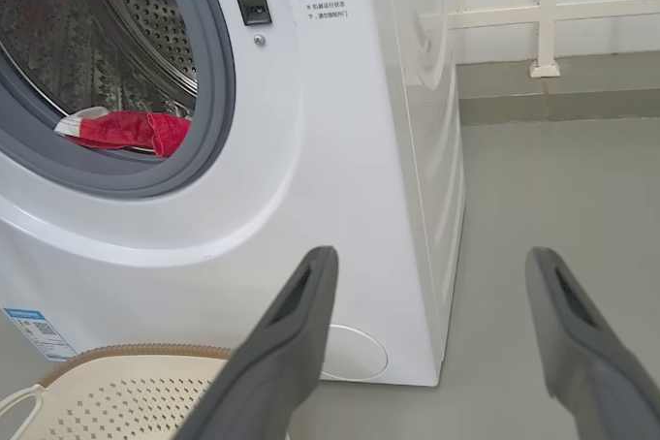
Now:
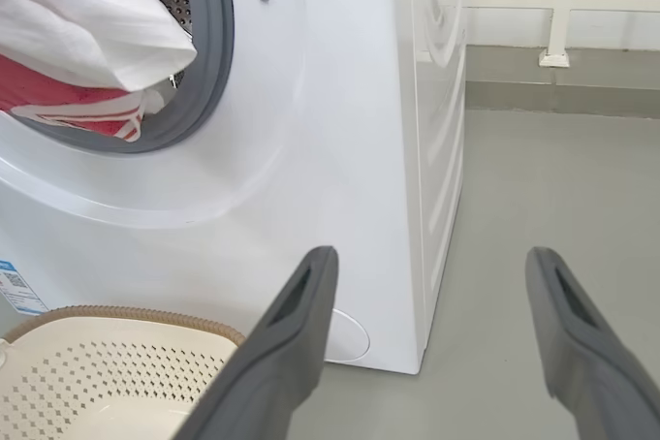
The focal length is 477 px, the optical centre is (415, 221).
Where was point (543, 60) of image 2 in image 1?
[534, 71]
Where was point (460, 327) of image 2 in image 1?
[475, 337]
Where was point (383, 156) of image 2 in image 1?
[382, 177]
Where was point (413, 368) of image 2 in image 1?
[431, 381]
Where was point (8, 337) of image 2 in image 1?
[42, 382]
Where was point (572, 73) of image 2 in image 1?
[563, 81]
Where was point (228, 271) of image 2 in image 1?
[246, 301]
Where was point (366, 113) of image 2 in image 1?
[363, 139]
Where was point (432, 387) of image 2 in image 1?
[452, 399]
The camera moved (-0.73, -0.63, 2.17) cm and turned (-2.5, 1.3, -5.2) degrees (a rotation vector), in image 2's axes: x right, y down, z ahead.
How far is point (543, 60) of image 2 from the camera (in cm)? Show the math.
Match in image 1: (534, 71)
Lens distortion: small
Without the rotation = (534, 71) rotated by (2.5, -1.3, 5.2) degrees = (538, 60)
Parallax in x = 538 - 543 = -5 px, too small to triangulate
Estimated depth ≈ 123.0 cm
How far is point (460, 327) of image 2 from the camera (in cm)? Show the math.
Match in image 1: (475, 337)
Lens distortion: small
Without the rotation = (475, 337) rotated by (2.5, -1.3, 5.2) degrees = (454, 319)
Parallax in y = 319 - 327 = -8 px, too small to triangulate
Estimated depth ≈ 67.4 cm
